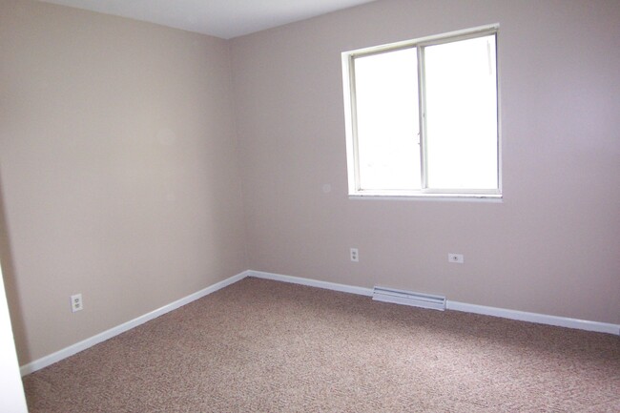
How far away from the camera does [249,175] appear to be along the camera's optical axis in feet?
14.5

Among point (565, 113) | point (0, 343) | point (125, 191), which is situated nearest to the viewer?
point (0, 343)

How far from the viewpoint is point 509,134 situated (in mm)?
3012

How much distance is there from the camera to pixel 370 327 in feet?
10.5

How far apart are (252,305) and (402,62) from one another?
7.85ft

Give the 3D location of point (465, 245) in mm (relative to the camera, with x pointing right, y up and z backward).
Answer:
(1185, -297, -3305)

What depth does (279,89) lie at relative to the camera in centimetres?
404

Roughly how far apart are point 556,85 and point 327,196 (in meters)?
1.96

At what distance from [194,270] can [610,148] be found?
11.0ft

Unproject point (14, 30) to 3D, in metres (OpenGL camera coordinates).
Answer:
(-1.84, 1.10, -2.71)

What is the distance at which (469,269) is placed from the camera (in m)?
3.32

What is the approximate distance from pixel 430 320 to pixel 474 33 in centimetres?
213

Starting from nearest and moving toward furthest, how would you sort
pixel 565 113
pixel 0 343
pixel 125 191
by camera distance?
pixel 0 343
pixel 565 113
pixel 125 191

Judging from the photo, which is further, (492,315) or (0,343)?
(492,315)

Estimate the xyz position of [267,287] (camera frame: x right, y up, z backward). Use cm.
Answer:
(-41, -78, -420)

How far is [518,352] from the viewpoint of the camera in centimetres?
269

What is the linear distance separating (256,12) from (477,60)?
1.75m

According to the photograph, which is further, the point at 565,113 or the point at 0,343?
the point at 565,113

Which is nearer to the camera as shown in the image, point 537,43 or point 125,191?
point 537,43

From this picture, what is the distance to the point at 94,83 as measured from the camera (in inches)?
125

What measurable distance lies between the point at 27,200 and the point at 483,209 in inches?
123

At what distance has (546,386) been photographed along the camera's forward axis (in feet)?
7.60

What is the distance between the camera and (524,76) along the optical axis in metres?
2.91
